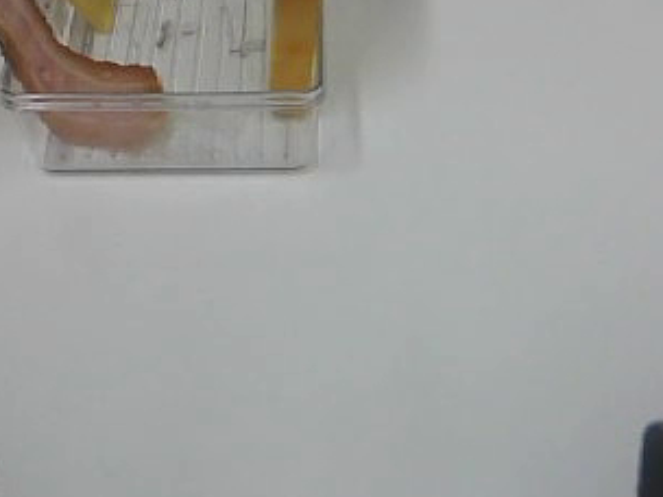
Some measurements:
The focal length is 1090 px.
- How far off is the point at (644, 5) from whoever took this picture?
- 54 centimetres.
- Report the depth value at the point at (273, 53).
- 46 centimetres.
- For this image, determine the depth of the point at (230, 3).
- 54 centimetres.
- What's the depth to the point at (515, 428)?
- 39 centimetres.
- I'd like the distance from the camera to the point at (158, 212).
- 46 centimetres.
- Checking: how far is the point at (214, 120) from my camera right now?
- 45 centimetres.
- Please report the distance between the lens and the point at (158, 321).
- 42 centimetres.
